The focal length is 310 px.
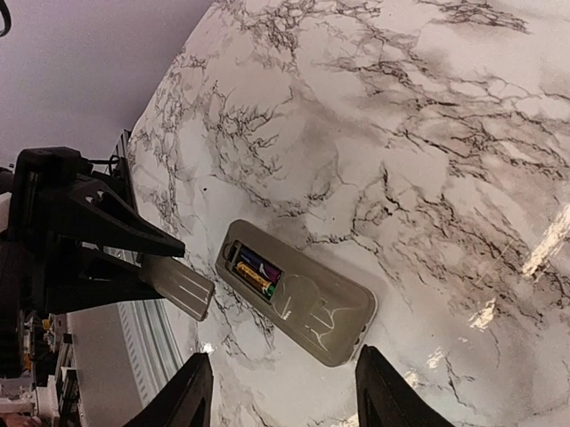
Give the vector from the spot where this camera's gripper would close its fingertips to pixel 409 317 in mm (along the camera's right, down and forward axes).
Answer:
(67, 4, 51)

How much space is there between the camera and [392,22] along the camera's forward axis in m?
0.195

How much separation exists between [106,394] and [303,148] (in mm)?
507

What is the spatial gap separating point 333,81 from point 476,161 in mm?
129

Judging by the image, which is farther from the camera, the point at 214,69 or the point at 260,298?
the point at 214,69

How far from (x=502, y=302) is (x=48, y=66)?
750 millimetres

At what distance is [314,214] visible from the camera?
205 millimetres

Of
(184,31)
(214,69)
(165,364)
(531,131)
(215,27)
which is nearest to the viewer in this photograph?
(531,131)

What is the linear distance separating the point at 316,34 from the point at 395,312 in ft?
0.798

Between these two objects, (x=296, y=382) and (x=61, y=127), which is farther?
(x=61, y=127)

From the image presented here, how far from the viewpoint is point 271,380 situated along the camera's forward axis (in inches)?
7.61

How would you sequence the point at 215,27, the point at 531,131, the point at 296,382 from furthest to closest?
the point at 215,27 → the point at 296,382 → the point at 531,131

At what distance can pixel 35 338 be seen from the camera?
212.2cm

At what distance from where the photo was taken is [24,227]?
12.4cm

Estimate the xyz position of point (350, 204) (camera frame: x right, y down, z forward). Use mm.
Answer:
(45, -4, 188)

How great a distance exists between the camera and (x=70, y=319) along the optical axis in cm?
67.8

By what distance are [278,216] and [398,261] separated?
9.9cm

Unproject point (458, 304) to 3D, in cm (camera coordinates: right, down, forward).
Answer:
(8.9, 4.6, 12.8)

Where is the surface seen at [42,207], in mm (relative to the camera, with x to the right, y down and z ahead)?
(-120, -2, 124)

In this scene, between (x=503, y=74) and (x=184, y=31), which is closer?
(x=503, y=74)

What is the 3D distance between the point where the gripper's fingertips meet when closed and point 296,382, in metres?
0.106

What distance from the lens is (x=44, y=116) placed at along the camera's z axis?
520 mm

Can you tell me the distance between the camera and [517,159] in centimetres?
12.2

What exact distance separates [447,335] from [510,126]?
11.4cm

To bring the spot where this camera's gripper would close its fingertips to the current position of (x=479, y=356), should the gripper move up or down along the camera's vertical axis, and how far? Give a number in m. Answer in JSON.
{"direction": "down", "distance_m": 0.018}

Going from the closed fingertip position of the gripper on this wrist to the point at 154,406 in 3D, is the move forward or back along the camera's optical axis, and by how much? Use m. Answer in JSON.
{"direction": "back", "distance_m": 0.033}

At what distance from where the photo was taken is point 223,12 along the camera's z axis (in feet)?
1.414
